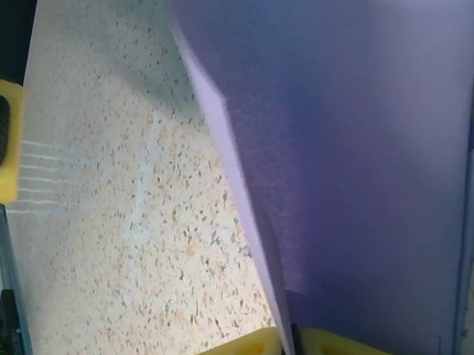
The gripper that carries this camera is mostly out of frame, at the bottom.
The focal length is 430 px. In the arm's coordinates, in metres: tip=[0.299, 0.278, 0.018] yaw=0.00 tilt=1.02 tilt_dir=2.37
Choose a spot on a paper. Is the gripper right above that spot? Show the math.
Paper: pixel (326, 34)
Going straight down, the gripper lands at: (333, 341)
Error right in the image ≈ 0.007 m
Error up in the image ≈ 0.073 m
Image right, in the arm's axes = (cos(yaw), sin(yaw)) = (cos(0.00), sin(0.00)) = (1.000, 0.000)
Image up, in the arm's axes = (-sin(yaw), cos(yaw)) = (0.000, 1.000)
Move = error right * image right + error up * image up = 0.007 * (1.000, 0.000) + 0.073 * (0.000, 1.000) = (0.007, 0.073) m
Target = tip + move = (0.299, 0.278) + (0.007, 0.073) = (0.306, 0.351) m
Length of the move = sqrt(0.007^2 + 0.073^2) = 0.073 m
Lined up (within 0.02 m)? 0.073 >= 0.02, so no
